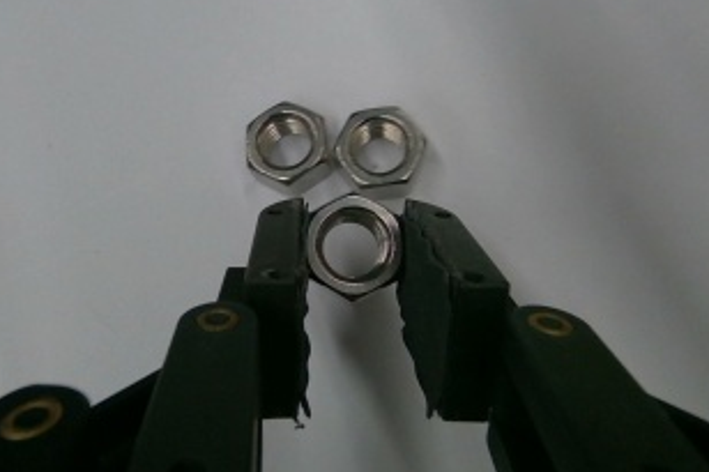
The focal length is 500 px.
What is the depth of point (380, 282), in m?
0.094
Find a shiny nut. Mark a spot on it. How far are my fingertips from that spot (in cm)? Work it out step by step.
Where the fingertips would meet: pixel (342, 241), depth ≈ 11.2 cm
Shiny nut: pixel (348, 208), depth ≈ 10.4 cm
Forward = object depth - fingertip depth = 10.4 - 11.2 = -0.8 cm
Right of the fingertips ≈ 0.1 cm
Down from the fingertips ≈ -0.7 cm
Distance = √(forward² + right² + down²) = √((-0.8)² + 0.1² + (-0.7)²) = 1.1 cm
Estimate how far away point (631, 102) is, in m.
0.127
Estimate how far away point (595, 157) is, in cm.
12.5
